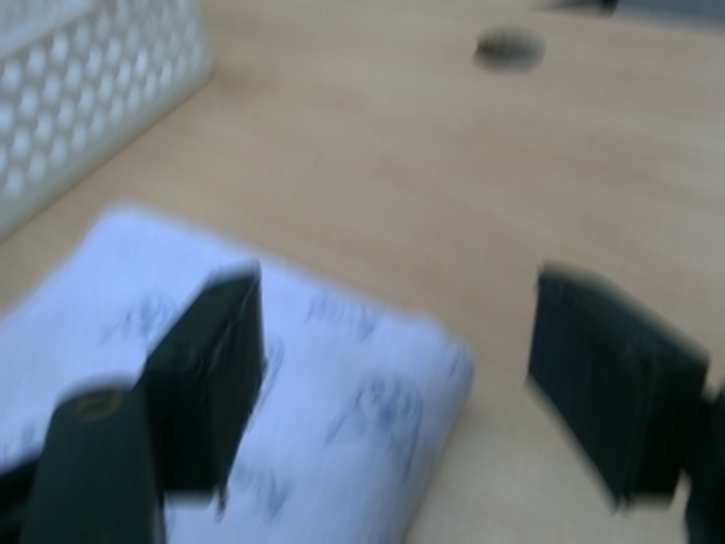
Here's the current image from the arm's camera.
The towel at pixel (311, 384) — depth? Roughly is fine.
158 mm.
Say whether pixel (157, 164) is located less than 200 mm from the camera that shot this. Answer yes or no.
No.
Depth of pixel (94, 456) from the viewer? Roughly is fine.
55 mm.
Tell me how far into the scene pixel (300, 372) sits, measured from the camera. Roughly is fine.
162 mm.
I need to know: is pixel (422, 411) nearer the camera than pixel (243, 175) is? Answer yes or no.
Yes.
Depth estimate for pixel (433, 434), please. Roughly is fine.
154 mm.
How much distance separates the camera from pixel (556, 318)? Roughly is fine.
90 mm.
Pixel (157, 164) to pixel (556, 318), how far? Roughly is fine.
271 mm.
